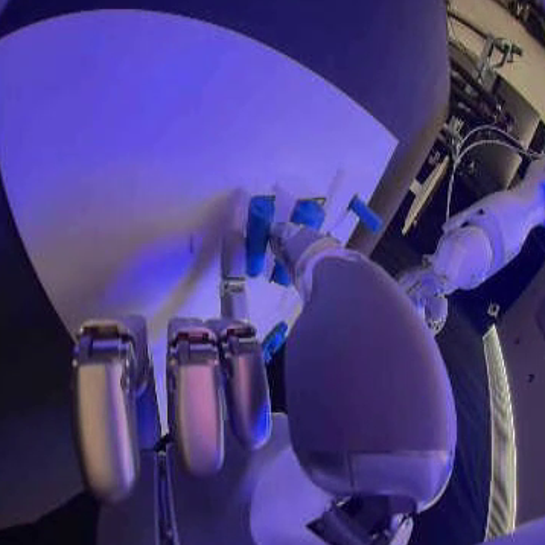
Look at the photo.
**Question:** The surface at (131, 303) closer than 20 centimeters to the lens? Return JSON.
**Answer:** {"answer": true}

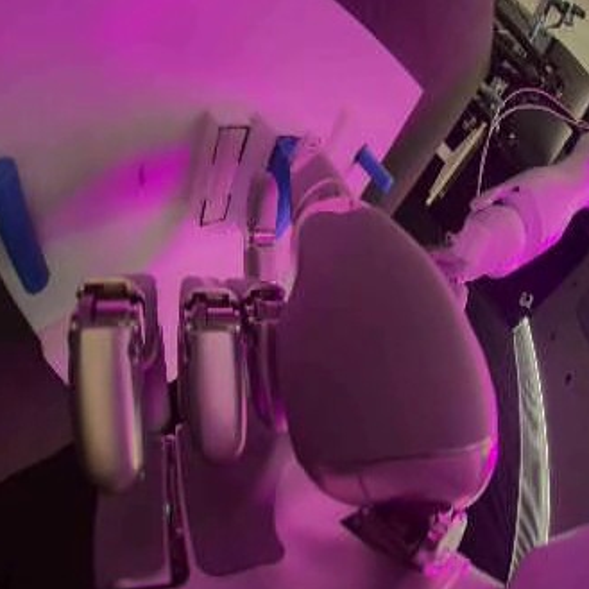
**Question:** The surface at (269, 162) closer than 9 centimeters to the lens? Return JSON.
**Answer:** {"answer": false}

